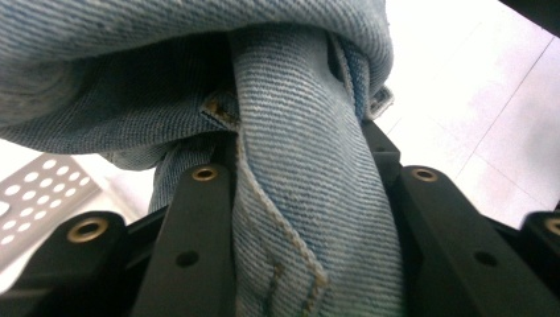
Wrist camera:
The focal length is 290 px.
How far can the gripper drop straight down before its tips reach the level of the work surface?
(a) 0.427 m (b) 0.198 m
(b) 0.198 m

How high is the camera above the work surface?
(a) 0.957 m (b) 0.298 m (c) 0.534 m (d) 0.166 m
(b) 0.298 m

